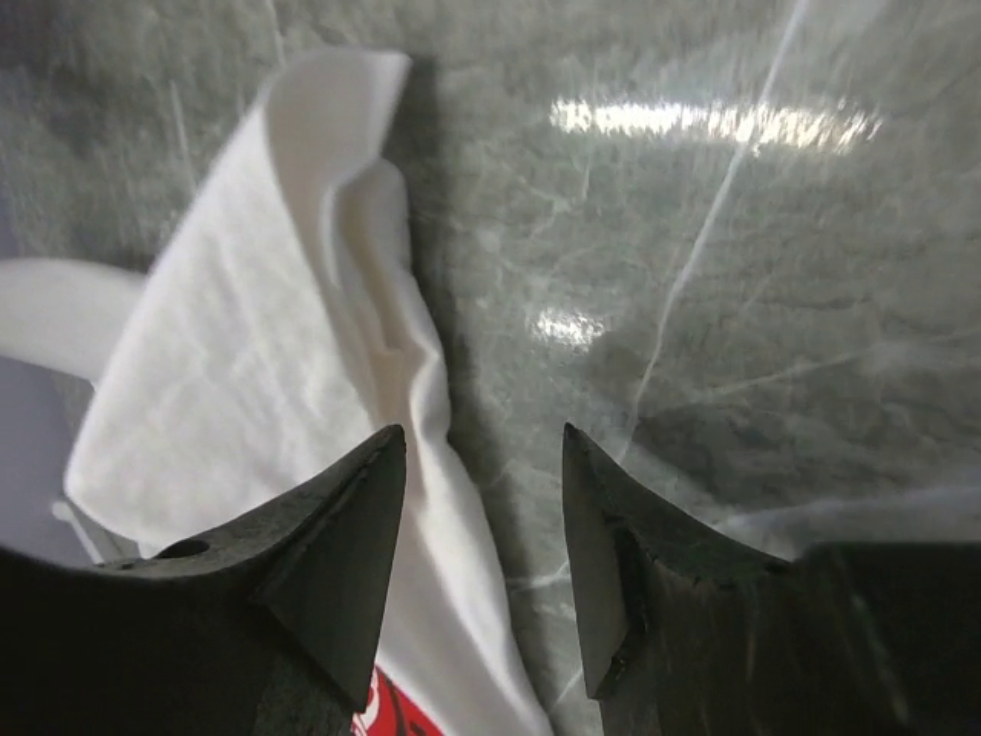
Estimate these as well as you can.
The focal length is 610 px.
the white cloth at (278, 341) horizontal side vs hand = Left.
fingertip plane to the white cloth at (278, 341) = 0.039 m.
